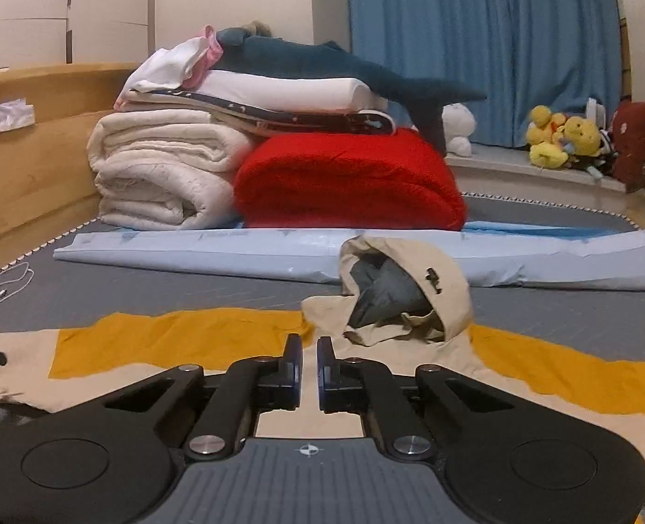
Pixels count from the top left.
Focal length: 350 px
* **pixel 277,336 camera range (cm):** 50.3
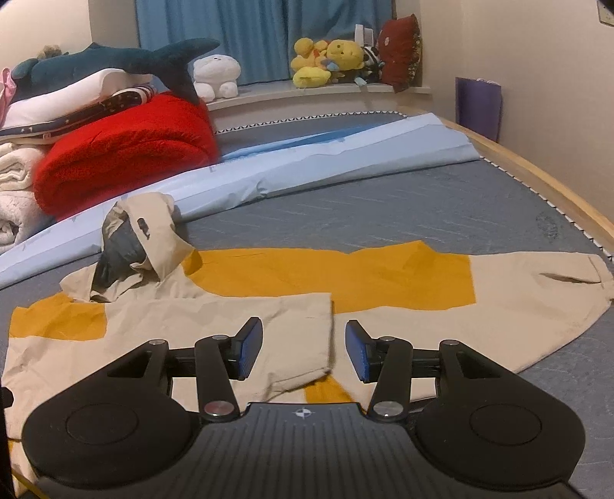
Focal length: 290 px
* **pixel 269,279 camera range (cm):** 40.3
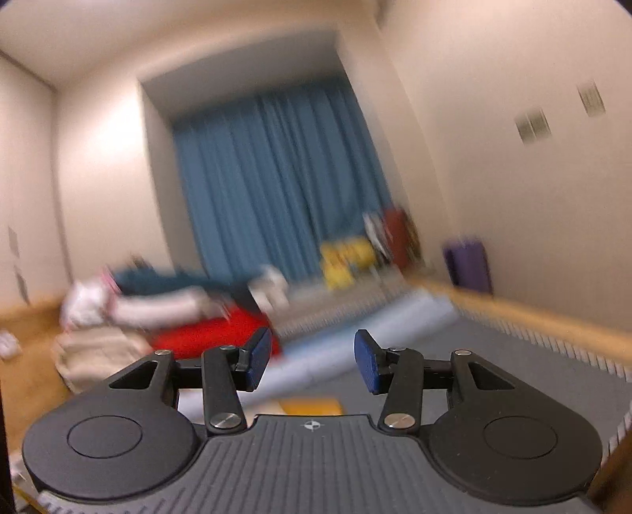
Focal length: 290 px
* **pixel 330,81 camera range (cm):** 237.1
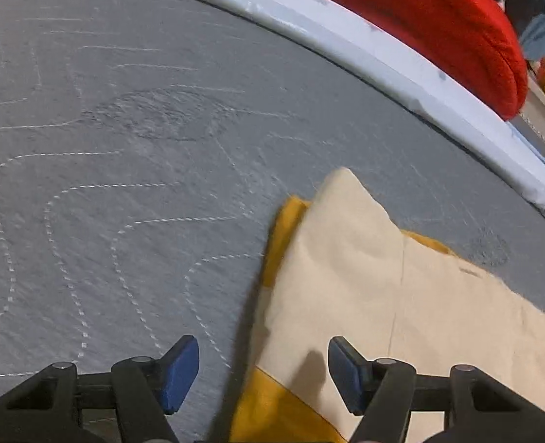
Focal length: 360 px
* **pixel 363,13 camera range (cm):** 63.9
